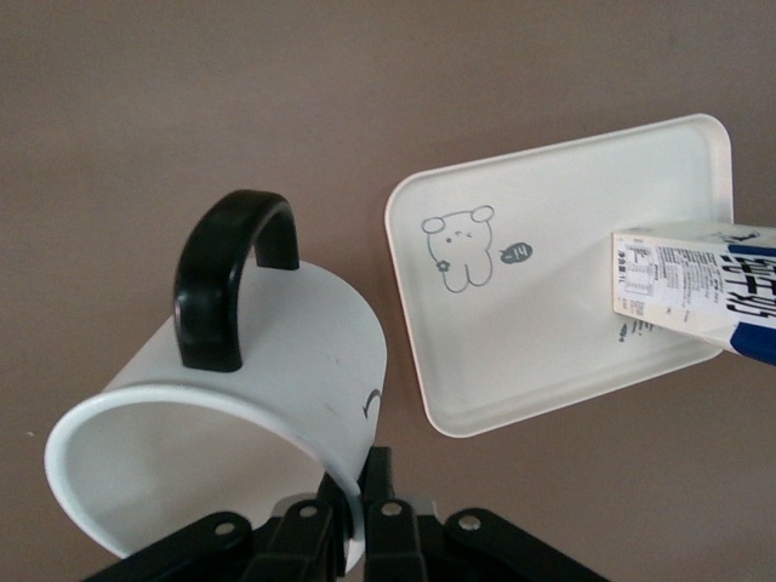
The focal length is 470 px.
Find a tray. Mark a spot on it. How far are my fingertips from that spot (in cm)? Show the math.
Where the fingertips would meet: at (362, 473), depth ≈ 16.4 cm
Tray: at (500, 241), depth ≈ 37.8 cm
Forward = object depth - fingertip depth = 37.8 - 16.4 = 21.4 cm
Right of the fingertips ≈ 9.7 cm
Down from the fingertips ≈ -10.6 cm
Total distance = √(forward² + right² + down²) = √(21.4² + 9.7² + (-10.6)²) = 25.8 cm
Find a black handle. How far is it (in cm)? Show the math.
Pixel: (249, 217)
Edges: (181, 358), (277, 194)
Apparent size = √((277 - 181)² + (358 - 194)²) = 190 px
True size ≈ 4.9 cm
Depth = focal length · true size / apparent size = 470 · 4.9 / 190 = 12.1 cm
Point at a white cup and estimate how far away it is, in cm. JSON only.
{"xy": [178, 443], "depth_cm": 17.1}
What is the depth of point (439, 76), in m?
0.345
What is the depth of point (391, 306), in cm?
37.0
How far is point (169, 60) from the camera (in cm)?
30.6
